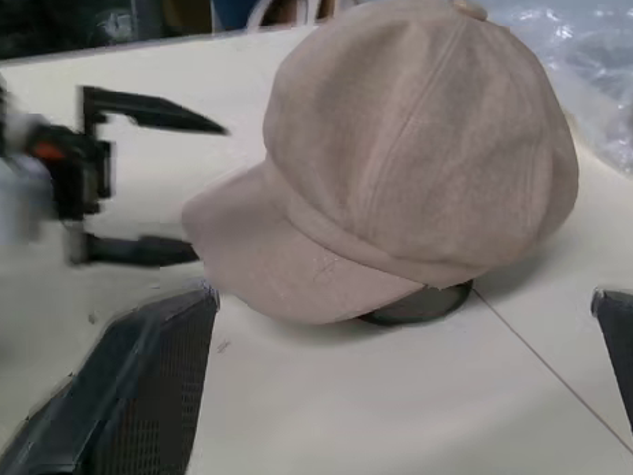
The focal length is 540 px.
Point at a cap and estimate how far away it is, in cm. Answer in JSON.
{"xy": [419, 167], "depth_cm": 29.0}
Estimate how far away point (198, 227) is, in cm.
36.2
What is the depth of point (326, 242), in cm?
31.3
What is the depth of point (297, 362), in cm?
34.9
